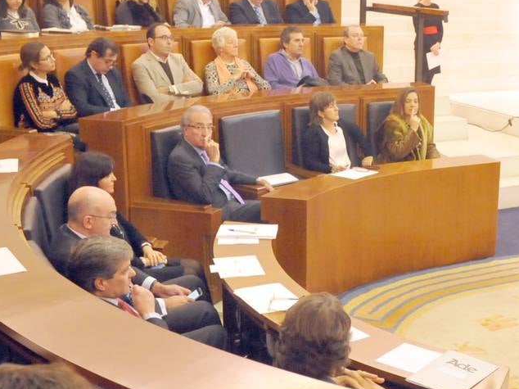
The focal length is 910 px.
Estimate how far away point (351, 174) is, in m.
5.246
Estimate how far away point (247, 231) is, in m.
4.047
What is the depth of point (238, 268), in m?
3.561
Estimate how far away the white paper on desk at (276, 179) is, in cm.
534.4
